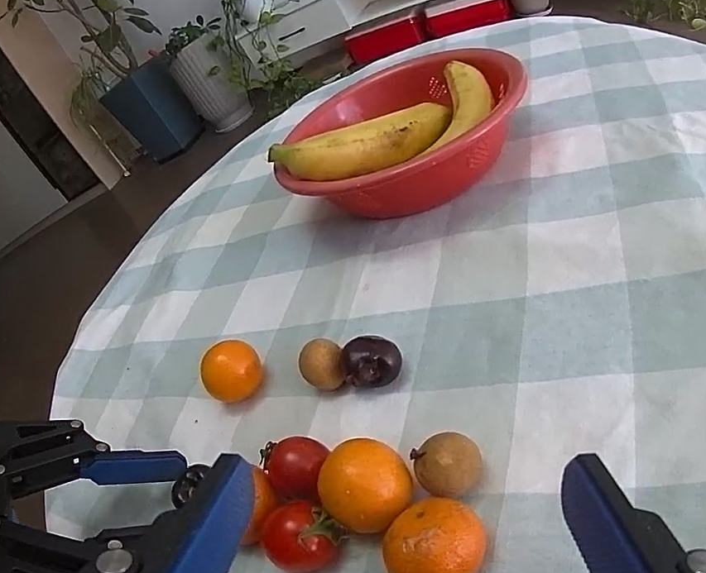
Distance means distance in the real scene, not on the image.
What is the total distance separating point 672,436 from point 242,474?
16.0cm

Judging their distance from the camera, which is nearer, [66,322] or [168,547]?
[168,547]

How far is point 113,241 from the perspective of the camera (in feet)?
7.55

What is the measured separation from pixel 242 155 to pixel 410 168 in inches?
14.39

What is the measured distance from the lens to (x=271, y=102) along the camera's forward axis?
233.1cm

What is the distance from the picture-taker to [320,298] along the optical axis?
0.33m

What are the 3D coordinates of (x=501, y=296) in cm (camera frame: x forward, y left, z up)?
(25.7, -7.8, -0.5)

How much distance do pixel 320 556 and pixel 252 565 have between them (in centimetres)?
4.8

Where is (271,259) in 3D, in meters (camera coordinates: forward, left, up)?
(0.394, 0.064, 0.022)

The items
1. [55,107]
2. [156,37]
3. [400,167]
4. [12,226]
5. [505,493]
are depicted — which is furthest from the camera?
[12,226]

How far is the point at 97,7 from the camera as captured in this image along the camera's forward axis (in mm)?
2220

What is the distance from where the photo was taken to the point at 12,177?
3196mm

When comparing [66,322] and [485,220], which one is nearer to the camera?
[485,220]

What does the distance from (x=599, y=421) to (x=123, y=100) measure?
278.9cm

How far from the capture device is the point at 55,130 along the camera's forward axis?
9.240 ft

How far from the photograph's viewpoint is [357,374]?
9.59 inches

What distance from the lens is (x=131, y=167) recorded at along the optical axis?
10.109ft
